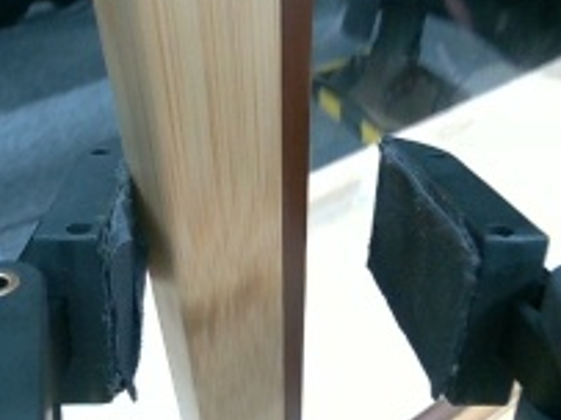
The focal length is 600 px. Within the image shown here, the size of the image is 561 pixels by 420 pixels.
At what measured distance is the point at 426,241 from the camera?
9.3 centimetres

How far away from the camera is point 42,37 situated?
6.119 feet

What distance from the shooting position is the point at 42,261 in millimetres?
77

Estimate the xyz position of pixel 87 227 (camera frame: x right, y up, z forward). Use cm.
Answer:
(-2.7, -0.2, 8.0)

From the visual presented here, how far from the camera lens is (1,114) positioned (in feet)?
5.098

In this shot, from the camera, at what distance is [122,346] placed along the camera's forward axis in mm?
87

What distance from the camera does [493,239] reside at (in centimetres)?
7.8

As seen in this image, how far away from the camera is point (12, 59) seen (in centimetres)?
176.5

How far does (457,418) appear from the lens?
0.200 metres

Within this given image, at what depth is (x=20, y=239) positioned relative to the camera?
1.238 metres
